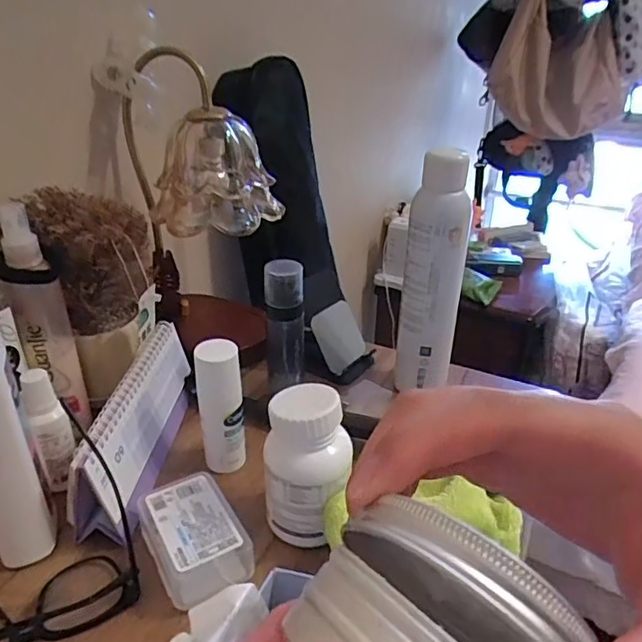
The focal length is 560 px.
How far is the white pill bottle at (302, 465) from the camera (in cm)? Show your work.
Endpoints: (308, 383), (308, 548)
Real size ≈ 12.2 cm
Apparent size = 548 - 383 = 165 px
Depth = focal length × real size / apparent size = 560 × 12.2 / 165 = 41.4 cm
